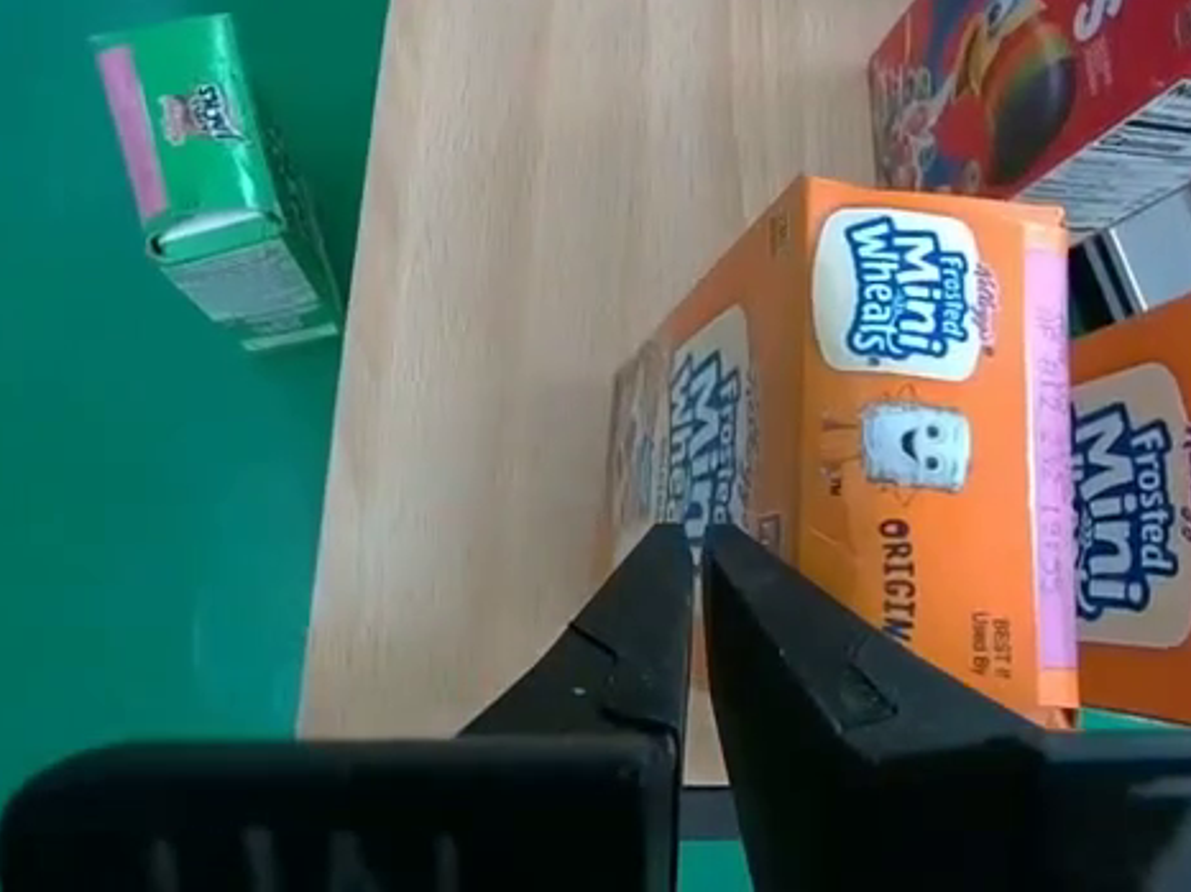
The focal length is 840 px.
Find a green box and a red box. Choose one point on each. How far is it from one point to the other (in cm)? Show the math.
Green box: at (223, 203), depth ≈ 23.7 cm
Red box: at (1077, 85), depth ≈ 16.8 cm
Difference across the image ≈ 20.8 cm
Depth difference = 23.7 - 16.8 = 6.9 cm
Total distance = sqrt(difference across the image^2 + depth difference^2) = sqrt(20.8^2 + 6.9^2) = 21.9 cm
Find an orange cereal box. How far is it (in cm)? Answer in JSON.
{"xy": [844, 389], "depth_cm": 10.3}
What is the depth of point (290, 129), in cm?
37.1
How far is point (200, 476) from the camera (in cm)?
33.7
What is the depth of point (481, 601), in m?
0.208
